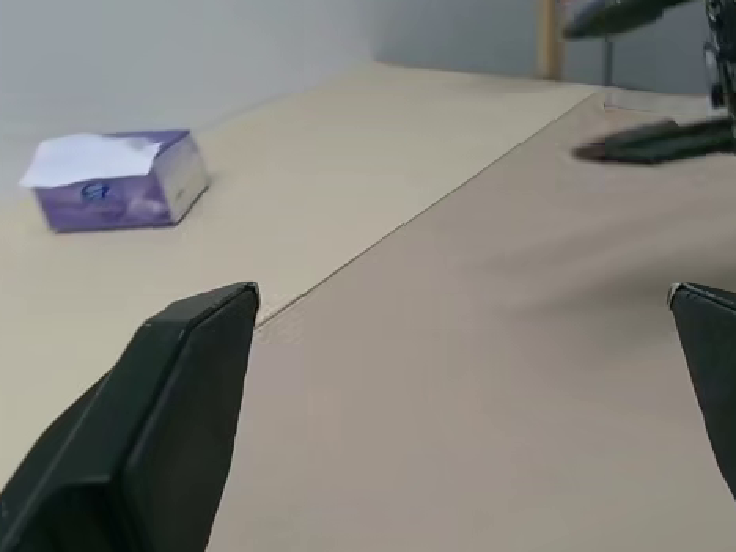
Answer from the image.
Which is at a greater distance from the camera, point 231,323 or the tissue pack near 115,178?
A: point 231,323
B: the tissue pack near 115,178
B: the tissue pack near 115,178

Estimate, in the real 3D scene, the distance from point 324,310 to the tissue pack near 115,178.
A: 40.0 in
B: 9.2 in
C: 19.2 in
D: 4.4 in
B: 9.2 in

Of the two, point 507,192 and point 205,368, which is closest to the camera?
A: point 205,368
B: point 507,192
A: point 205,368

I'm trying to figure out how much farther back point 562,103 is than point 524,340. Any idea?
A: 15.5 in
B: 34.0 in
A: 15.5 in

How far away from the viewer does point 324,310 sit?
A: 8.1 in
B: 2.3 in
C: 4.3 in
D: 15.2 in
D: 15.2 in

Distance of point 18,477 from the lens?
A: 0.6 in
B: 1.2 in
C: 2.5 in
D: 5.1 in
C: 2.5 in

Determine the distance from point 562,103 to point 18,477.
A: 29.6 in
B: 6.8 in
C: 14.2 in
A: 29.6 in

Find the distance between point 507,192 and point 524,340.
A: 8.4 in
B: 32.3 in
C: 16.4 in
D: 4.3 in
A: 8.4 in

